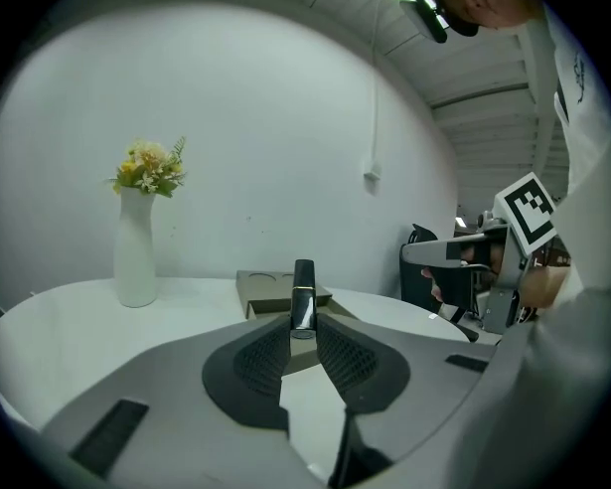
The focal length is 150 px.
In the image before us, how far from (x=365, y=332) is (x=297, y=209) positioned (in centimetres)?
53.6

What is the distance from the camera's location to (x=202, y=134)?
0.375 m

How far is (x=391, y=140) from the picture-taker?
76.0 cm

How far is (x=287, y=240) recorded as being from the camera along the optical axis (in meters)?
0.573

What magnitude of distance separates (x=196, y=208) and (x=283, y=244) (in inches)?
13.09

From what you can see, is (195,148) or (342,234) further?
(342,234)

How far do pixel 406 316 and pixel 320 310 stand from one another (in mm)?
332

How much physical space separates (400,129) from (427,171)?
479mm

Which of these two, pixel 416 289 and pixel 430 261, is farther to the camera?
pixel 416 289

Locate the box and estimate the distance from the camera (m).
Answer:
[263,287], 0.383 m

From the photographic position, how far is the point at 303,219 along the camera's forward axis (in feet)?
1.928

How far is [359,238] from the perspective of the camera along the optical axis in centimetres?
73.6

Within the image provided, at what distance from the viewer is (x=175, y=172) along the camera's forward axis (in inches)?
9.70

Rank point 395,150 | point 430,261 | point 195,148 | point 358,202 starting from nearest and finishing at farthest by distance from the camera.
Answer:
point 430,261, point 195,148, point 358,202, point 395,150

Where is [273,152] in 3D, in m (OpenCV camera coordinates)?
(-0.116, -0.339, 0.494)

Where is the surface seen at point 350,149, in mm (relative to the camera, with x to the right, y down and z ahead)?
(216, -456, 635)

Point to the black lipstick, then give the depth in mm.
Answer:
(304,289), 129 mm

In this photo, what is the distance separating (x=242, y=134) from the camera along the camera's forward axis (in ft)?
1.426

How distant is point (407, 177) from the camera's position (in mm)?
872
